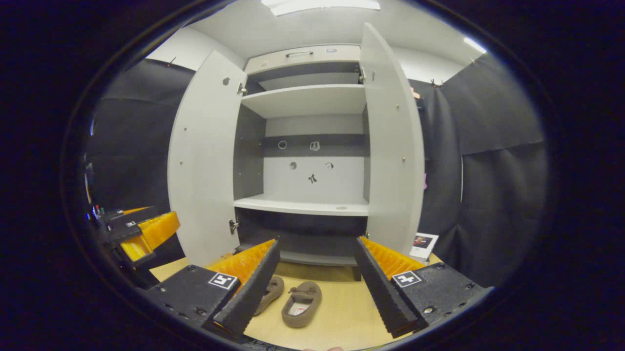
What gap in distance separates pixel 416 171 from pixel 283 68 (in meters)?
0.654

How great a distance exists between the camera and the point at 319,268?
55.9 centimetres

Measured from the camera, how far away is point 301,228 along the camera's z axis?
2.436ft

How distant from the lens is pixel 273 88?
2.173 ft

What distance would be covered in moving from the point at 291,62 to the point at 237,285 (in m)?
0.723

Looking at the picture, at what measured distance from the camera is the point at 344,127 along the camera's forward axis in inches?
26.96

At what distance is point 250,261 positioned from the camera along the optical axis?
10.1 cm

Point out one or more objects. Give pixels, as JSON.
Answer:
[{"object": "floor", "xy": [342, 317]}]

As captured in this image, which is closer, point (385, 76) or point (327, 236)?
point (385, 76)

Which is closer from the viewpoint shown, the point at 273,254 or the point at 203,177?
the point at 273,254

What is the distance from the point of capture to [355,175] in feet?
2.255

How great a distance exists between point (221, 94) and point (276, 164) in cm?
46.6

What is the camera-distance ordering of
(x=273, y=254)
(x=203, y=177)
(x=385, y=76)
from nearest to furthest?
1. (x=273, y=254)
2. (x=385, y=76)
3. (x=203, y=177)

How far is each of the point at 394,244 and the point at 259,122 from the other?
2.503 feet

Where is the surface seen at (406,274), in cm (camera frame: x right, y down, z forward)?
(5.7, 6.6, 6.5)

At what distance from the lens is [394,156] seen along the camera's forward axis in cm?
24.9

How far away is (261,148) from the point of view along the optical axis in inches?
29.00

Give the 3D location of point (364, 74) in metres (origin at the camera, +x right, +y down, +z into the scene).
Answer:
(0.170, -0.399, 0.389)
